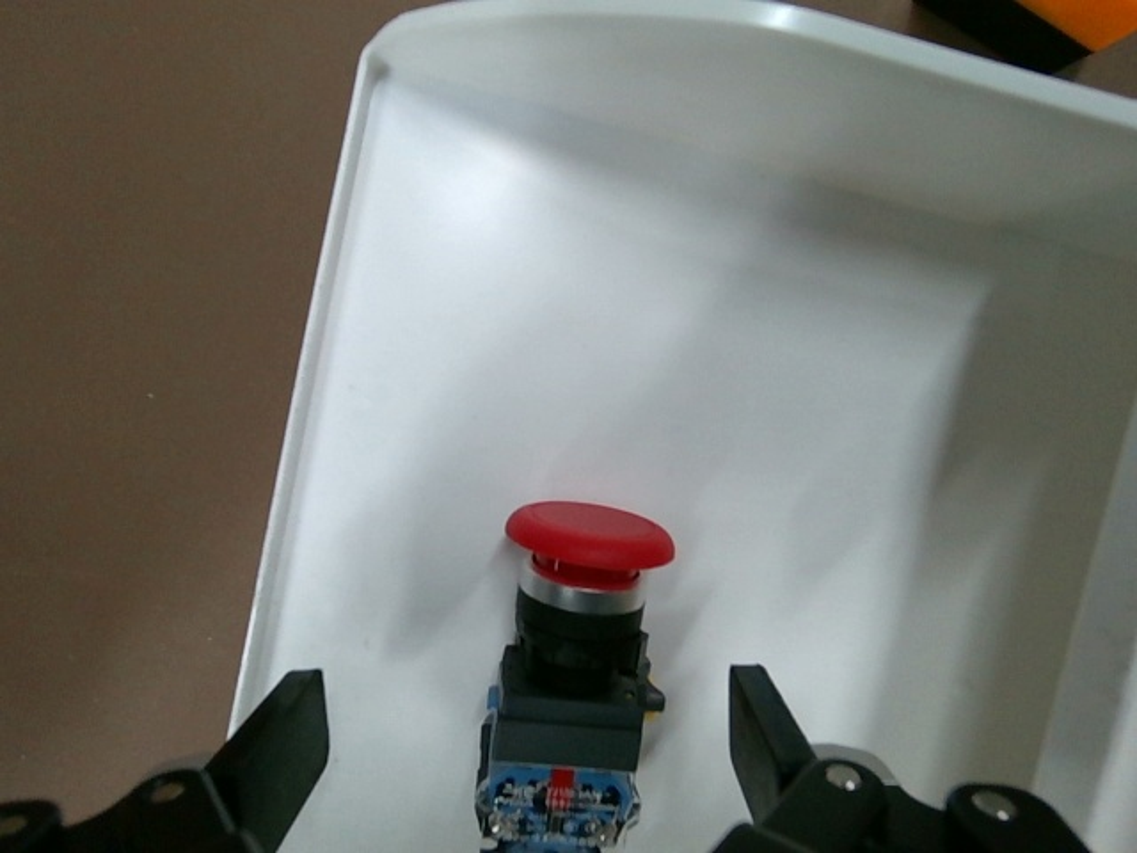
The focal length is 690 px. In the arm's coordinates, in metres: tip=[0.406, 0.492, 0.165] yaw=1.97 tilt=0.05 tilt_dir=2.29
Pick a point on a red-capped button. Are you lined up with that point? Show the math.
Red-capped button: pixel (578, 661)
Going straight down, the gripper lands at: (527, 679)
Gap right in the picture ≈ 0.011 m
Gap up in the picture ≈ 0.013 m
Picture right, in the arm's axes = (cos(yaw), sin(yaw)) = (cos(1.97), sin(1.97)) = (-0.389, 0.921)
Picture up, in the arm's axes = (-sin(yaw), cos(yaw)) = (-0.921, -0.389)
Move = gap right × picture right + gap up × picture up = 0.011 × (-0.389, 0.921) + 0.013 × (-0.921, -0.389) = (-0.016, 0.005) m
Goal = tip + move = (0.406, 0.492) + (-0.016, 0.005) = (0.390, 0.497) m
Length of the move = √((-0.016)² + 0.005²) = 0.017 m
Lined up (within 0.02 m)? 0.017 < 0.02, so yes
